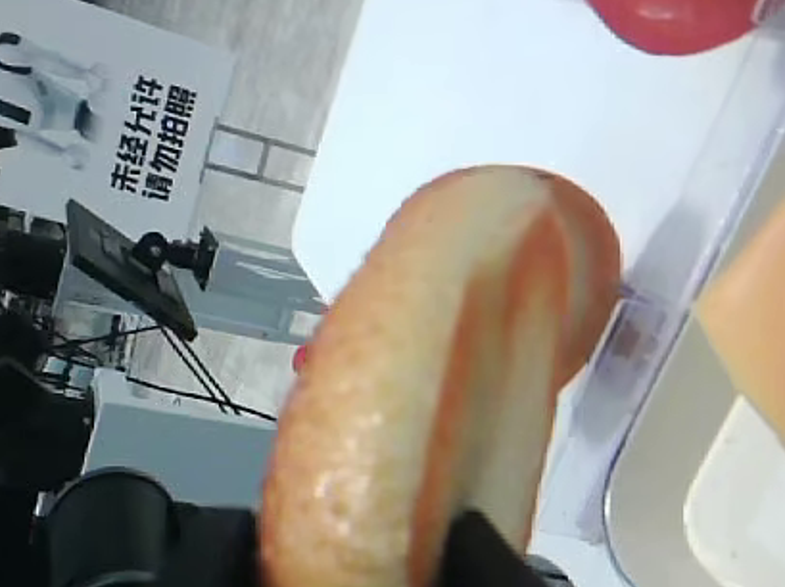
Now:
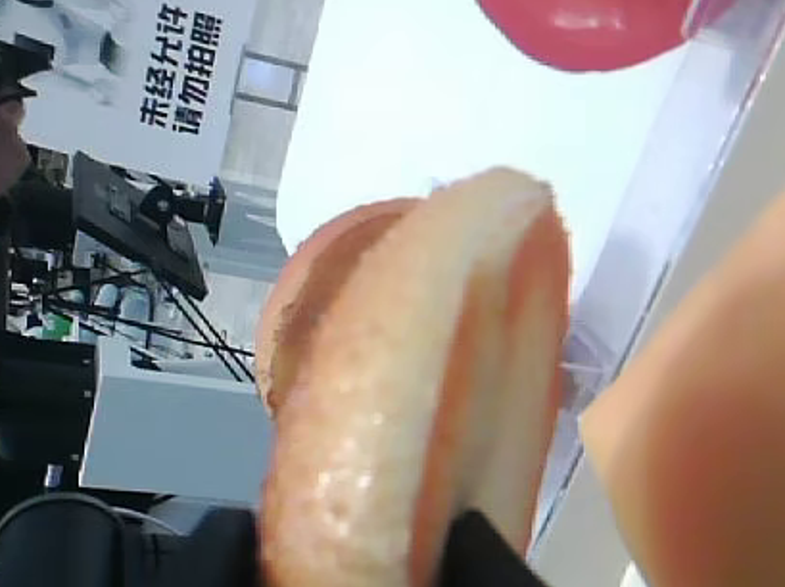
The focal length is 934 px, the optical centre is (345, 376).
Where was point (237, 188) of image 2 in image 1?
[224, 239]
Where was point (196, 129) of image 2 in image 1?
[166, 195]
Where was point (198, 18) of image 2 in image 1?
[173, 90]
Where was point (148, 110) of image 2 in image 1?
[119, 175]
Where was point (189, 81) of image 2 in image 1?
[161, 150]
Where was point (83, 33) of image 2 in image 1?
[59, 100]
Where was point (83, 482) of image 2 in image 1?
hidden
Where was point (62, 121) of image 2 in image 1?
[33, 184]
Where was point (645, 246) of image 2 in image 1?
[704, 212]
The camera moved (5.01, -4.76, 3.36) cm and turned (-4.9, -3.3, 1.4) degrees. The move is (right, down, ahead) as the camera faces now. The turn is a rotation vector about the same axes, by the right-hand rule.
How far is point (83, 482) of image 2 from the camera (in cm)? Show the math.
In image 1: hidden, so can't triangulate
Depth by eye ≈ 93.8 cm
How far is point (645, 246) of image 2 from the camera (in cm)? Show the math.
In image 1: (704, 212)
Lens distortion: small
With the camera's turn undone = (704, 212) rotated by (4.9, 3.3, -1.4) degrees = (770, 113)
Disparity in y = 113 − 246 = -133 px
Pixels from centre = 113 − 376 = -263 px
Depth = (focal length × move down − pixels from centre × move ahead) ÷ disparity = (934 × (-4.76) − (-263) × 3.36) ÷ (-133) = (-4445.84 − (-883.68)) ÷ (-133) = -3562.16 ÷ (-133) = 26.8 cm
